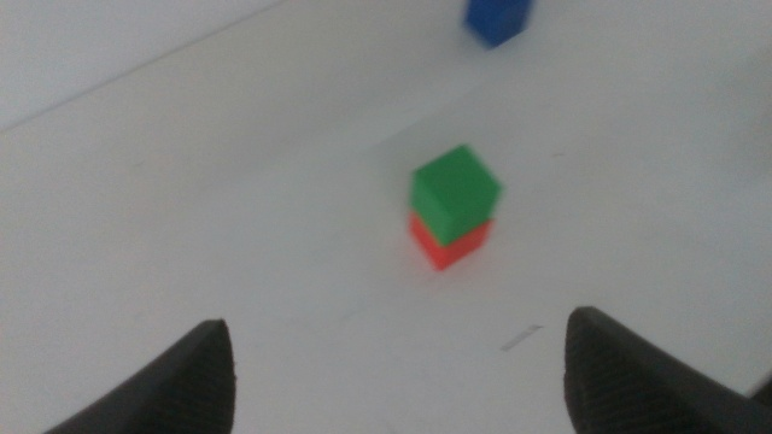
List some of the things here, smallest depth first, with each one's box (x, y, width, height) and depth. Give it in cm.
green cube: [410, 145, 92, 101]; 40.4 cm
red cube: [409, 212, 84, 58]; 45.8 cm

